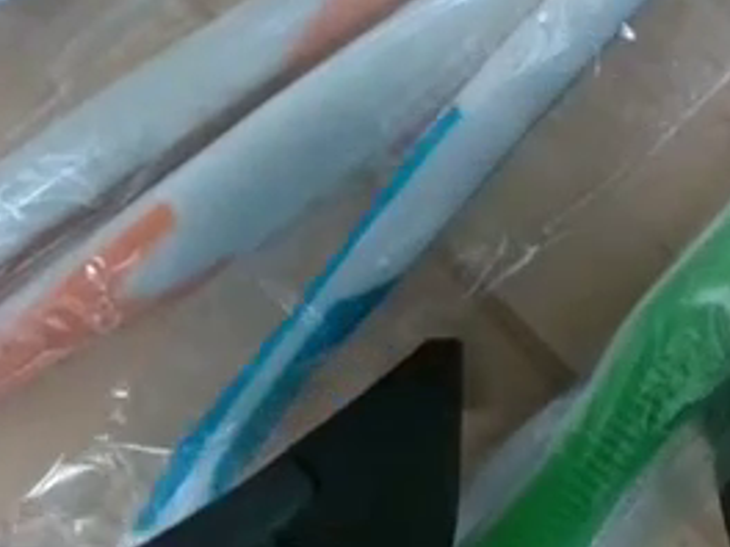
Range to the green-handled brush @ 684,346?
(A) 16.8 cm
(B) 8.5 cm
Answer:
B
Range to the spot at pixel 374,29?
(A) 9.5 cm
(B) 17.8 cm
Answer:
A
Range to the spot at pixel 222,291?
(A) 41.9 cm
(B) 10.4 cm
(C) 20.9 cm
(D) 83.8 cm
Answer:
B
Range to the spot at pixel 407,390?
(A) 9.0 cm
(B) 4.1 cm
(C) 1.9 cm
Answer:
A
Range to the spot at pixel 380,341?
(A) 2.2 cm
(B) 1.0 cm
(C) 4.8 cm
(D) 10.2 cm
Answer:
D
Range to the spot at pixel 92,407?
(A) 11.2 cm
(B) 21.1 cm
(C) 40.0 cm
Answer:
A
